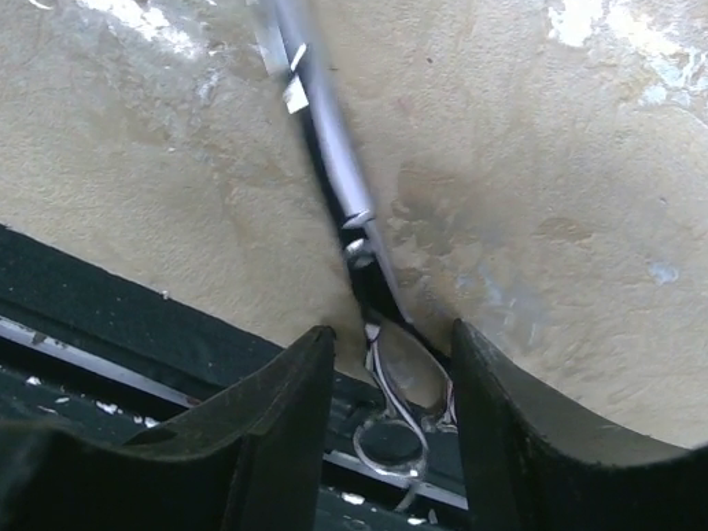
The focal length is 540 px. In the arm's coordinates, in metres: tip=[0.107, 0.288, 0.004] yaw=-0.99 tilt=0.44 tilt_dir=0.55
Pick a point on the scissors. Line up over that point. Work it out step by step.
Scissors: at (291, 48)
Going straight down, the gripper lands at: (387, 332)
Offset right in the image ≈ -0.021 m
Offset up in the image ≈ 0.074 m
Image right, in the arm's axes = (cos(yaw), sin(yaw)) = (cos(-0.99), sin(-0.99)) = (0.549, -0.836)
Image up, in the arm's axes = (-sin(yaw), cos(yaw)) = (0.836, 0.549)
Move = offset right × image right + offset up × image up = -0.021 × (0.549, -0.836) + 0.074 × (0.836, 0.549) = (0.050, 0.058) m
New position = tip + move = (0.107, 0.288) + (0.050, 0.058) = (0.157, 0.346) m
Length of the move = √(0.050² + 0.058²) = 0.077 m
Lined up already (within 0.02 m)? 0.077 ≥ 0.02, so no
